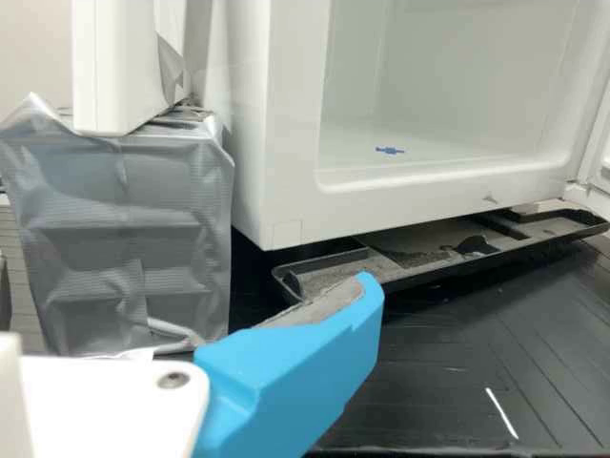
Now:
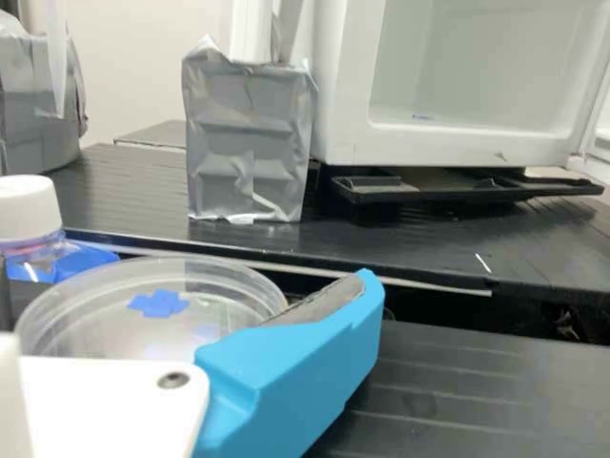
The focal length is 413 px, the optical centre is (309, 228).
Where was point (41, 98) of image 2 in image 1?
out of view
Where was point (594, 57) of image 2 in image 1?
[595, 65]
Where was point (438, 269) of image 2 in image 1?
[440, 444]
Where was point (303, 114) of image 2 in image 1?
[214, 199]
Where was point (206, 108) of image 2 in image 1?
[48, 206]
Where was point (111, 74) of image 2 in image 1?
[19, 87]
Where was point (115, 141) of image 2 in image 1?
out of view
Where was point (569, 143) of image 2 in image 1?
[566, 169]
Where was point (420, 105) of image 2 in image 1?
[382, 117]
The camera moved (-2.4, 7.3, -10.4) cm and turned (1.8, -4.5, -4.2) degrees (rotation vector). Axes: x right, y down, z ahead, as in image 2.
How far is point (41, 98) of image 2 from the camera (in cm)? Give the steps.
In image 1: out of view, so can't triangulate
Estimated depth ~ 35.8 cm
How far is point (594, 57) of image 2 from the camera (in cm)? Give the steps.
In image 1: (595, 65)
Lens distortion: small
Corrected for the turn = (595, 65) rotated by (-1.8, 4.5, 4.2) degrees = (654, 94)
Parallax in x = 654 - 594 = 60 px
Pixels from centre = 654 - 309 = 345 px
Depth = (focal length * move right - pixels from centre * move ahead) / parallax = (413 * (-2.4) - 345 * (-10.4)) / 60 = (-991.2 - (-3588)) / 60 = 2596.8 / 60 = 43.3 cm
